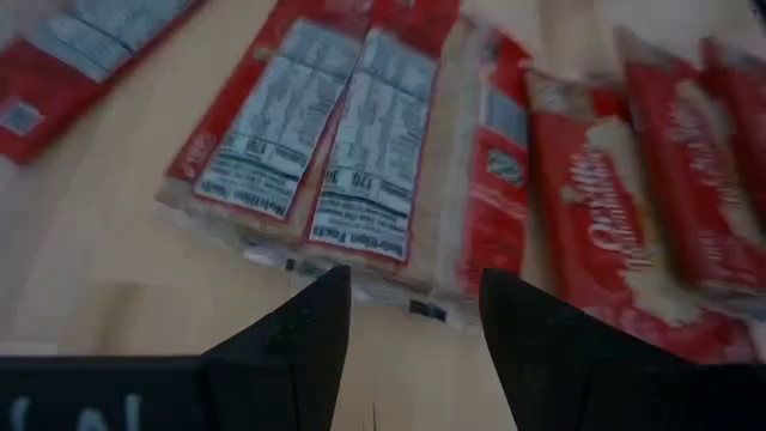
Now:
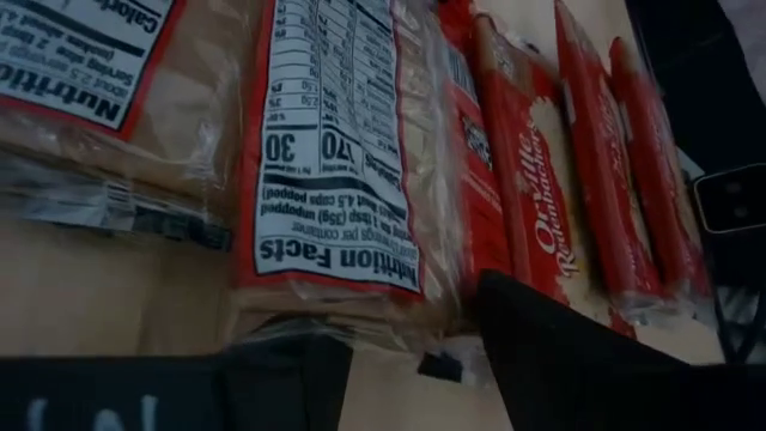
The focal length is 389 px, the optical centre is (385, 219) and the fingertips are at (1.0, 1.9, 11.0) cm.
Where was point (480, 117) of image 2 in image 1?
[524, 147]
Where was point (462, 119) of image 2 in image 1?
[487, 151]
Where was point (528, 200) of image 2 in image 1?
[581, 208]
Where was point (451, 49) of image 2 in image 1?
[499, 103]
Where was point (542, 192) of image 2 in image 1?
[603, 199]
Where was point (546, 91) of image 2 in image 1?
[611, 111]
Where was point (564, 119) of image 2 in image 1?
[634, 132]
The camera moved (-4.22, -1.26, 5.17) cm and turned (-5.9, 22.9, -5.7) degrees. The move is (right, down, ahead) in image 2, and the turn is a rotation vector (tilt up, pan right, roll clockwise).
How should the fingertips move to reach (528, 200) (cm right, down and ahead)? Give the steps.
In image 1: (581, 208)
Lens distortion: small
Corrected for the turn = (581, 208) rotated by (5.9, -22.9, 5.7) degrees = (414, 181)
Disparity in x = 414 - 528 = -114 px
Pixels from centre = 414 - 385 = 29 px
Depth = (focal length * move right - pixels from centre * move ahead) / disparity = (389 * (-4.22) - 29 * 5.17) / (-114) = (-1641.58 - 149.93) / (-114) = -1791.51 / (-114) = 15.7 cm
Right of the camera = (x - centre x) * depth / focal length = (528 - 385) * 15.7 / 389 = 5.8 cm
Down from the camera = (y - centre y) * depth / focal length = (200 - 219) * 15.7 / 389 = -0.8 cm
Offset = (right, down, depth) - fingertips = (5.8, -0.8, 15.7) - (1.0, 1.9, 11.0) = (4.8, -2.7, 4.7) cm
Is that point where the fingertips would close? no
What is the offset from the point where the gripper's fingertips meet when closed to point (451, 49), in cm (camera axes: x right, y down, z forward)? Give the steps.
In image 1: (499, 103)
Lens distortion: small
Corrected for the turn = (499, 103) rotated by (5.9, -22.9, 5.7) degrees = (354, 67)
Disparity in x = 354 - 451 = -97 px
Pixels from centre = 354 - 385 = -31 px
Depth = (focal length * move right - pixels from centre * move ahead) / disparity = (389 * (-4.22) - (-31) * 5.17) / (-97) = (-1641.58 - (-160.27)) / (-97) = -1481.31 / (-97) = 15.3 cm
Right of the camera = (x - centre x) * depth / focal length = (451 - 385) * 15.3 / 389 = 2.6 cm
Down from the camera = (y - centre y) * depth / focal length = (49 - 219) * 15.3 / 389 = -6.7 cm
Offset = (right, down, depth) - fingertips = (2.6, -6.7, 15.3) - (1.0, 1.9, 11.0) = (1.6, -8.6, 4.3) cm
Is that point where the fingertips would close? no
